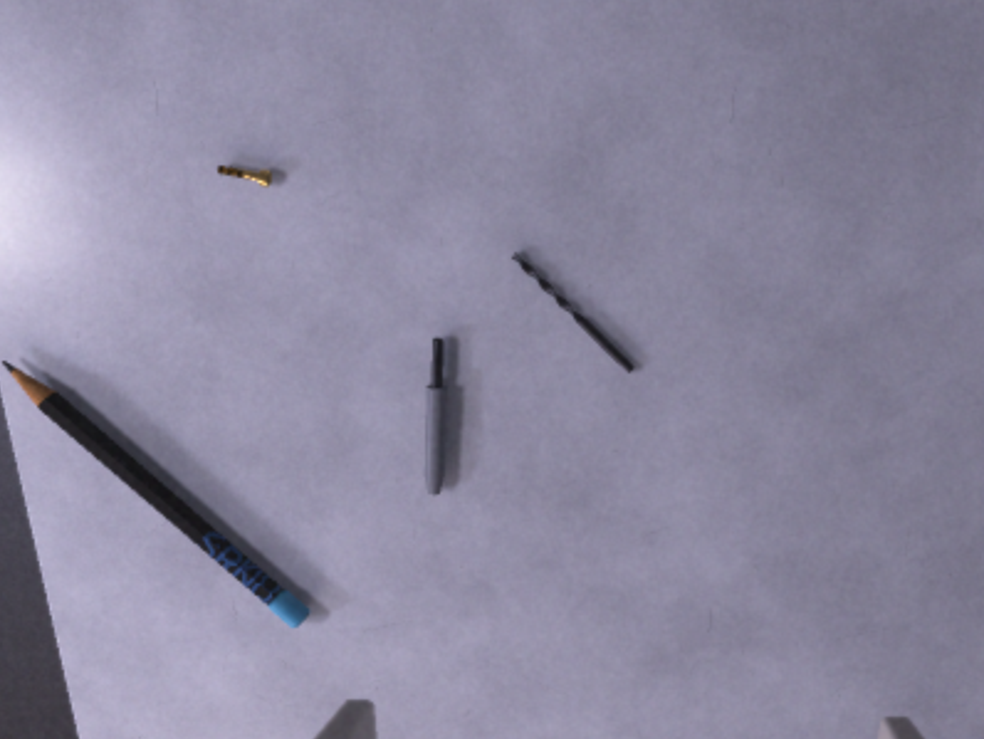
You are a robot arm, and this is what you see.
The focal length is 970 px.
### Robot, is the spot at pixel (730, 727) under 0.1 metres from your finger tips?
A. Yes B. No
B. No

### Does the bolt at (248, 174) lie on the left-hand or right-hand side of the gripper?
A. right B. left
B. left

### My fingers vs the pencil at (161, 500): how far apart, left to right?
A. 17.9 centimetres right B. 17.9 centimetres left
B. 17.9 centimetres left

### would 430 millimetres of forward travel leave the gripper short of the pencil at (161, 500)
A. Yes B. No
B. No

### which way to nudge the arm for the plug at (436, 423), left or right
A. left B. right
A. left

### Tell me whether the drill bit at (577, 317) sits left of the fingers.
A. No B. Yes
B. Yes

